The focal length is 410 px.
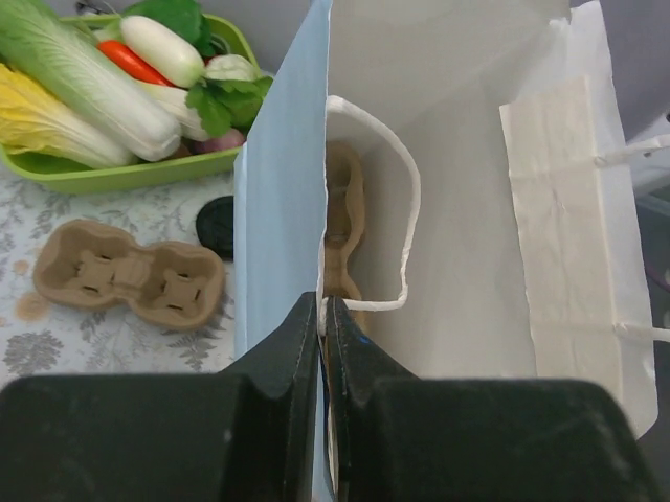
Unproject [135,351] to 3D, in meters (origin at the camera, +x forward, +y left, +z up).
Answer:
(0.518, 0.243, -0.123)

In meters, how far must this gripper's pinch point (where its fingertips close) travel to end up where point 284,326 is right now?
0.044

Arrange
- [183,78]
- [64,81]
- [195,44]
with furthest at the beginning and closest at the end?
[195,44] → [183,78] → [64,81]

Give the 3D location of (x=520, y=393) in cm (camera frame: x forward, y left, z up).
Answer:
(3.2, -1.5, -1.1)

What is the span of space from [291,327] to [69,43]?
55.8cm

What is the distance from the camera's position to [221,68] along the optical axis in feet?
1.870

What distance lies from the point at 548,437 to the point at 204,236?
0.571 meters

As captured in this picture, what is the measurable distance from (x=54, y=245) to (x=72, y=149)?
0.447 feet

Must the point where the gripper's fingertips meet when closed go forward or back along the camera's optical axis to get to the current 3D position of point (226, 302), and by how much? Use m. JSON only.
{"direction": "forward", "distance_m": 0.417}

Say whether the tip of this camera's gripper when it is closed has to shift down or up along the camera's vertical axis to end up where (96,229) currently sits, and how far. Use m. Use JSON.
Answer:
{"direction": "up", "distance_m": 0.049}

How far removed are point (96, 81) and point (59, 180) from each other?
0.131 m

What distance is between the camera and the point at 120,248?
517 mm

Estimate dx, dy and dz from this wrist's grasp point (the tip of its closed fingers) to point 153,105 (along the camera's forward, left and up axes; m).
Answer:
(0.351, 0.211, 0.202)

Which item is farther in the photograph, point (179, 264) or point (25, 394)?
point (179, 264)

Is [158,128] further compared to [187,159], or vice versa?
[187,159]

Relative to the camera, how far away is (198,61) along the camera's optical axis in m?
0.560

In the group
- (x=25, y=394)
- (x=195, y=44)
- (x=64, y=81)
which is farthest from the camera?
(x=195, y=44)

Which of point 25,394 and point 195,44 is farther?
point 195,44

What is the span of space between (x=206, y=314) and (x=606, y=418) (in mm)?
495

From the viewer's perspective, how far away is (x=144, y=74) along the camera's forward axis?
56.7cm

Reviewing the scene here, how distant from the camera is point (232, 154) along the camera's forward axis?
22.48 inches

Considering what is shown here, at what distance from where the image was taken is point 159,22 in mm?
575

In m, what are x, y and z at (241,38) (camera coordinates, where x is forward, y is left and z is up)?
(0.655, 0.137, 0.349)

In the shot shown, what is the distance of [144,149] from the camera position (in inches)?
19.90

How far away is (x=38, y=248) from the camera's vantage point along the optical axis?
1.779ft

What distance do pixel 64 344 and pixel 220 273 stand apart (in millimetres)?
211

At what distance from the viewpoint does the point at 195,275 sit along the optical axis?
545 millimetres
